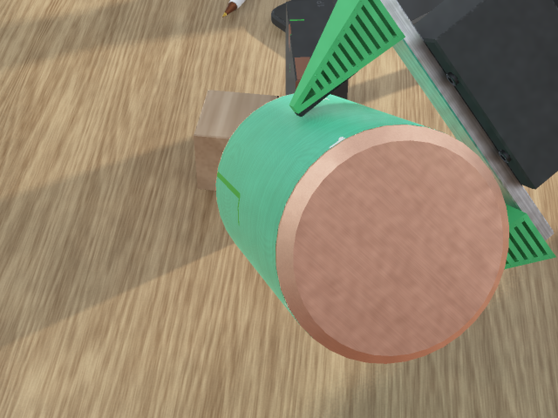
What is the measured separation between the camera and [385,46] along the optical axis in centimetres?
31.9

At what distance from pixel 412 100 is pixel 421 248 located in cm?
32.9

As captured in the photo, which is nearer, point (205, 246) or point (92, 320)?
point (92, 320)

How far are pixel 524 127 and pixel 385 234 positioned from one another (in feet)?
0.26

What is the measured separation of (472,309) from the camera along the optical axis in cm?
29.7

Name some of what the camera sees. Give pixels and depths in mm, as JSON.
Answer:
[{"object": "can", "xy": [364, 225], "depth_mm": 283}]

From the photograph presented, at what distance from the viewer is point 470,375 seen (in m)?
0.46

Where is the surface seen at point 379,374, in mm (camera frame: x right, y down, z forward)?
(47, 78, 457)

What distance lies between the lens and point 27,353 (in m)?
0.47

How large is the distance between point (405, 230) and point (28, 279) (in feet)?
0.89

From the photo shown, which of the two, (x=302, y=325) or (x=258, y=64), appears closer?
(x=302, y=325)

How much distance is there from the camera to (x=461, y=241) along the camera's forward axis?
0.29 metres

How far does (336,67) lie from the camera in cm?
32.0

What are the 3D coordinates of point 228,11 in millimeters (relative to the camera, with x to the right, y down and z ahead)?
(-35, -136, 669)

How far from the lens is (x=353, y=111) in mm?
318

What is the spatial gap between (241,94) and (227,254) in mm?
94

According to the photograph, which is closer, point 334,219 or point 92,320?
point 334,219

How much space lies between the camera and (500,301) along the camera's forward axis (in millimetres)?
489
